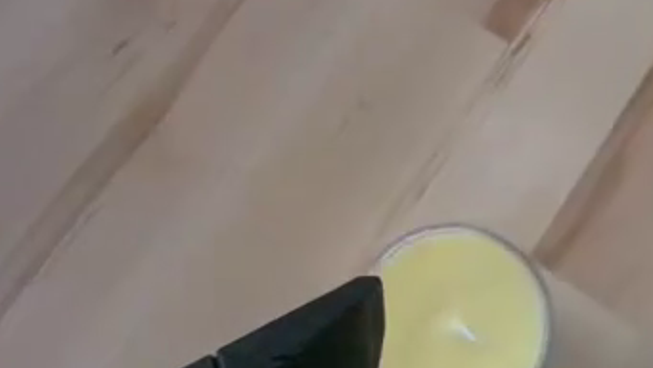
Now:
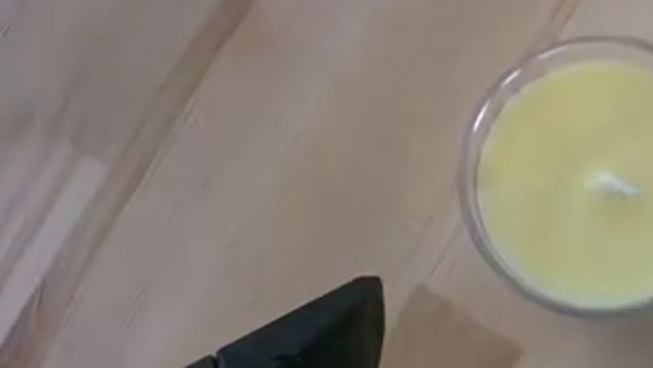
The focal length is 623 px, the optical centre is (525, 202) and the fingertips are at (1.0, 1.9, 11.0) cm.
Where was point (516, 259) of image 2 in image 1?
out of view
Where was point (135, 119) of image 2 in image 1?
[31, 218]
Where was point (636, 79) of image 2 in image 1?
[483, 254]
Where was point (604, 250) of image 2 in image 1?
out of view
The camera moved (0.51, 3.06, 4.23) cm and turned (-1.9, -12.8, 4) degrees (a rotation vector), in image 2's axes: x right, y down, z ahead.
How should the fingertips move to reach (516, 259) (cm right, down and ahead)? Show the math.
Match in image 1: out of view, so can't triangulate
Estimated depth ≈ 11.8 cm
Right of the camera = (x - centre x) × depth / focal length = (516 - 525) × 11.8 / 623 = -0.2 cm
Down from the camera = (y - centre y) × depth / focal length = (259 - 202) × 11.8 / 623 = 1.1 cm
Offset = (right, down, depth) - fingertips = (-0.2, 1.1, 11.8) - (1.0, 1.9, 11.0) = (-1.2, -0.8, 0.8) cm
Between the fingers? maybe
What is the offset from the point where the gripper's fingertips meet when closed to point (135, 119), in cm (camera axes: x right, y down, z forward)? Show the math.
Match in image 1: (31, 218)
Lens distortion: small
Corrected for the turn = (31, 218) rotated by (1.9, 12.8, -4) degrees = (228, 222)
Parallax in y = 222 - 119 = 103 px
Pixels from centre = 222 - 202 = 20 px
Depth = (focal length × move down - pixels from centre × move ahead) / parallax = (623 × 3.06 - 20 × 4.23) / 103 = (1906.38 - 84.6) / 103 = 1821.78 / 103 = 17.7 cm
Right of the camera ≈ -11.2 cm
Down from the camera ≈ -2.4 cm
Offset = (right, down, depth) - fingertips = (-11.2, -2.4, 17.7) - (1.0, 1.9, 11.0) = (-12.2, -4.3, 6.7) cm
Between the fingers? no
